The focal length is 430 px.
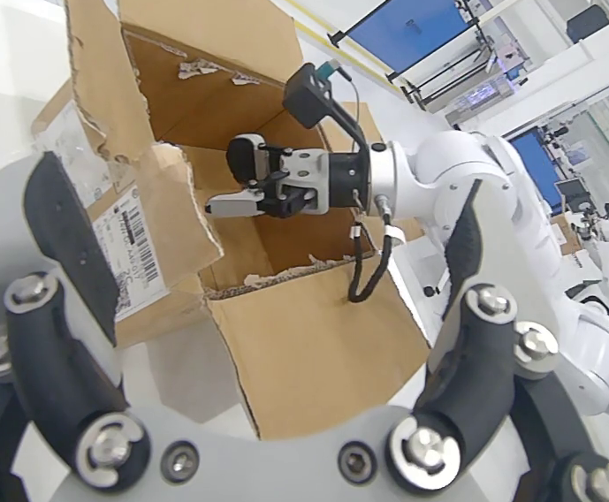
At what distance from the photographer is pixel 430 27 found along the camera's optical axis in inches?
145.62

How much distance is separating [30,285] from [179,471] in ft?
0.149

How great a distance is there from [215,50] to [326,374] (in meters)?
0.314

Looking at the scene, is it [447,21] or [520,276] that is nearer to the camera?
[520,276]

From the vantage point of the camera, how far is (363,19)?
10.926 feet

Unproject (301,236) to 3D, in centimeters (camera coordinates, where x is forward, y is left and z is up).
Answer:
(56.1, 0.3, 2.0)

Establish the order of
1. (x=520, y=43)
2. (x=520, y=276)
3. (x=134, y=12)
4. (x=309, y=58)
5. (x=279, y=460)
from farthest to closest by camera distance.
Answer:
1. (x=520, y=43)
2. (x=309, y=58)
3. (x=134, y=12)
4. (x=520, y=276)
5. (x=279, y=460)

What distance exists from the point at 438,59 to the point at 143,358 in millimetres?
4746

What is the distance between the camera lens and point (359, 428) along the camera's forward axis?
7.0cm

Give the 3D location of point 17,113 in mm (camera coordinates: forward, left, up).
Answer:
(377, 286, 132)

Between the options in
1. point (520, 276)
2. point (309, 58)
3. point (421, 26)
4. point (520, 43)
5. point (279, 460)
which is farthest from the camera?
point (520, 43)

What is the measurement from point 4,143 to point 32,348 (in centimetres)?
38.6

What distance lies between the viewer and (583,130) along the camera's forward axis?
5.931 m

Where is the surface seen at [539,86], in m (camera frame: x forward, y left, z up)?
(4.977, -2.848, 1.970)

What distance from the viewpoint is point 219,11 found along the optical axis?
0.415 meters

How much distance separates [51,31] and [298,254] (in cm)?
41.7

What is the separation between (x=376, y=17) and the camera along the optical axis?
336.2cm

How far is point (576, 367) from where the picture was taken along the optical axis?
511mm

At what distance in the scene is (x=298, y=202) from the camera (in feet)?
1.346

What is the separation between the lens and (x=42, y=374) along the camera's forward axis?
72mm

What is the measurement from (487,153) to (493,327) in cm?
35.9

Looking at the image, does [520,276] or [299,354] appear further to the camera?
[299,354]

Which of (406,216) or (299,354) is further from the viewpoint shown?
(406,216)
